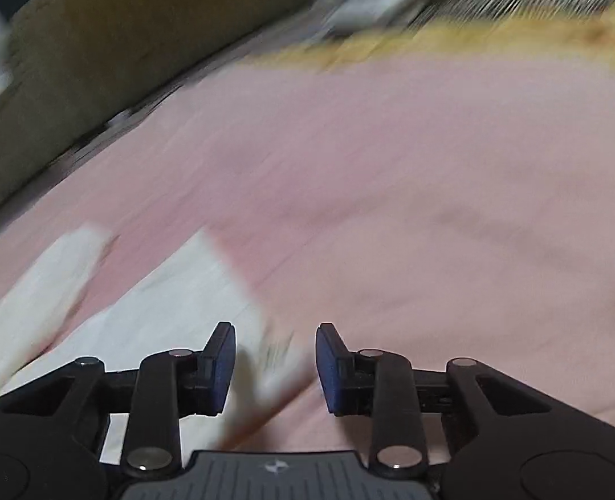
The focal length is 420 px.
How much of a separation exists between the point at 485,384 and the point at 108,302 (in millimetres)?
269

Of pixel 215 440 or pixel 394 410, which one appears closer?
pixel 394 410

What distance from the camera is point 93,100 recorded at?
1.47 m

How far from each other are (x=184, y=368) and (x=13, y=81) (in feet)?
5.97

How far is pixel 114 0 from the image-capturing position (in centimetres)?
137.5

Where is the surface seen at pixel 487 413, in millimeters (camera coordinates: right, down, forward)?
(34, 30, 70)

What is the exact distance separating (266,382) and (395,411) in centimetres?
10.3

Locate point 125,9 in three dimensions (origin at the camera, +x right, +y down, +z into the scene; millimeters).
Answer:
(-726, -973, 1409)

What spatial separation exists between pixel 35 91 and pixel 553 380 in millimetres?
1833

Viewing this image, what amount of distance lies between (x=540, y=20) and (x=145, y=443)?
657mm

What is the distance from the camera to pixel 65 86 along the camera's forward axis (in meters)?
1.41

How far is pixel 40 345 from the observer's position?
26.8cm

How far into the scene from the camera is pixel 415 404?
0.08 m

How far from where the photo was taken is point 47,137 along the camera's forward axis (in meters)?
1.44

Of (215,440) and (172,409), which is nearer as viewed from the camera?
(172,409)

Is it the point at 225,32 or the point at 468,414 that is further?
the point at 225,32

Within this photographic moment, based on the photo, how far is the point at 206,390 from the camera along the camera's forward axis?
90 mm

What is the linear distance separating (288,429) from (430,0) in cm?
86.6

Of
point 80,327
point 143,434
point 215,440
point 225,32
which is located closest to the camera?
point 143,434

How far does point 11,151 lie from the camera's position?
139.4 cm

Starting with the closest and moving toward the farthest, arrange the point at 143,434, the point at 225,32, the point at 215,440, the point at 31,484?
the point at 31,484 → the point at 143,434 → the point at 215,440 → the point at 225,32

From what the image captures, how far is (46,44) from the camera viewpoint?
1.32 m

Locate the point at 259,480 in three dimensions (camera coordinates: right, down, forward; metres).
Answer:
(-0.006, 0.032, 0.053)
